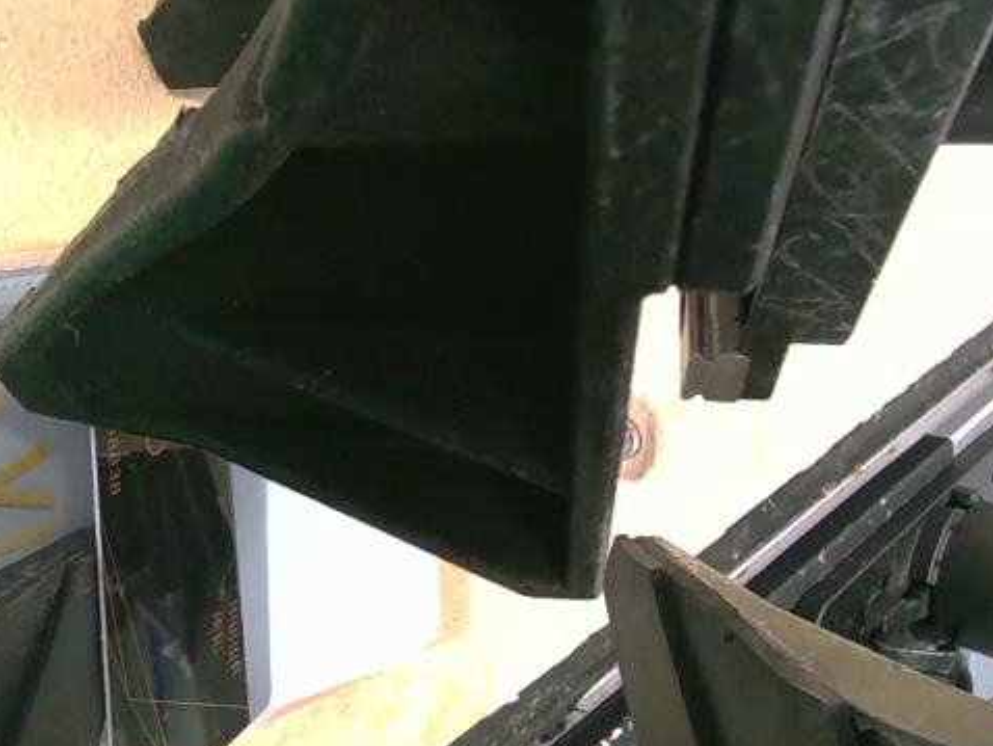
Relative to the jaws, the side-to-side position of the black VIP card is 3 cm to the left.
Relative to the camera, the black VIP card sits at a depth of 15 cm.
